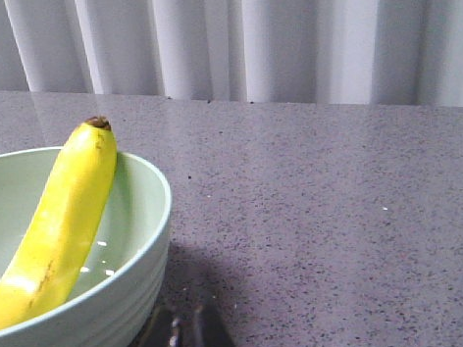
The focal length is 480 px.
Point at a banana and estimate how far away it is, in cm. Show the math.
Location: (36, 282)
Opposite edges: (27, 228), (84, 261)
Size in the image = √((84 - 27)² + (261 - 228)²) = 66 px
True size ≈ 4.1 cm
Distance from the camera = focal length · true size / size in the image = 480 · 4.1 / 66 = 29.8 cm
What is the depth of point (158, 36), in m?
0.689
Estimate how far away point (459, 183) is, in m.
0.423
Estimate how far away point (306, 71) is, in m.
0.637
